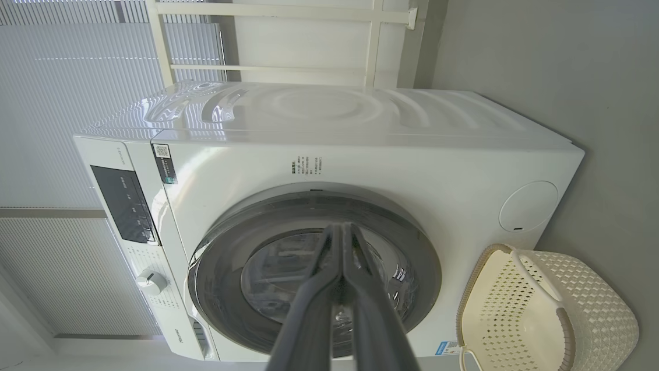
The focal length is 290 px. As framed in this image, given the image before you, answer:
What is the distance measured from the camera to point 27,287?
1.668m

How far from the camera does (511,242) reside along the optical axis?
490 mm

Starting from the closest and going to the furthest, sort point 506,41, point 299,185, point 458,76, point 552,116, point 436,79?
point 299,185
point 552,116
point 506,41
point 458,76
point 436,79

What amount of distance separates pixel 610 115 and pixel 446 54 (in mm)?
607

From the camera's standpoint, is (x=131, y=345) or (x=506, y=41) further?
(x=131, y=345)

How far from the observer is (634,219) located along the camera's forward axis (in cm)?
35.8

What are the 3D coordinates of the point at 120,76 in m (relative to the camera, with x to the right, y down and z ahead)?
(-0.808, -0.424, 1.095)

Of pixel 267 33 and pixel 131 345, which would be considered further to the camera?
pixel 131 345

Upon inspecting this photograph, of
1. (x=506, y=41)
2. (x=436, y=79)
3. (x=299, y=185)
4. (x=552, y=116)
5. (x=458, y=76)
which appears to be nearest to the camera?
(x=299, y=185)

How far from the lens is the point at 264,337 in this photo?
0.566 metres

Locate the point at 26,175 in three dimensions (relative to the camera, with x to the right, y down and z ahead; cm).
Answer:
(-143.6, -4.7, 130.5)

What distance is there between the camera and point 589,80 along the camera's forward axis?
42.5 centimetres

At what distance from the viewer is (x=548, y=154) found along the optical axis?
1.319 ft

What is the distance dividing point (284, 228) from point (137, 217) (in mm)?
239

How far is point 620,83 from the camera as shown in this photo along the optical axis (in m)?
0.375

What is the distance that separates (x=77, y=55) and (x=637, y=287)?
65.41 inches

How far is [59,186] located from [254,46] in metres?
1.179

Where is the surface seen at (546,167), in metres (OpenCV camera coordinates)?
(0.327, -0.026, 0.415)

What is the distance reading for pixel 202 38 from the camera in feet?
3.345

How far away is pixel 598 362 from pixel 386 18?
3.288 feet

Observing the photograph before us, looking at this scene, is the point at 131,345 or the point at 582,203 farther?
the point at 131,345

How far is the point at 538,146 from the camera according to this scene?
0.409 m

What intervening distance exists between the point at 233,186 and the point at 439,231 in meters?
0.340
